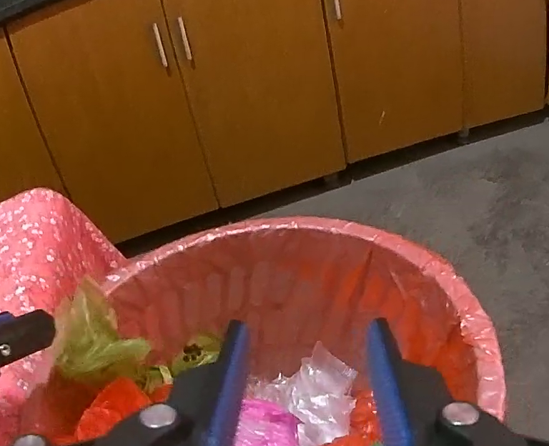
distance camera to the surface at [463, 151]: 131.5 centimeters
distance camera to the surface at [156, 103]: 101.8 centimeters
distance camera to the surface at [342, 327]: 35.1 centimeters
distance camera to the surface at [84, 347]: 24.3 centimeters
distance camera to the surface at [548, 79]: 126.5 centimeters
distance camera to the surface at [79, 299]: 26.6 centimeters
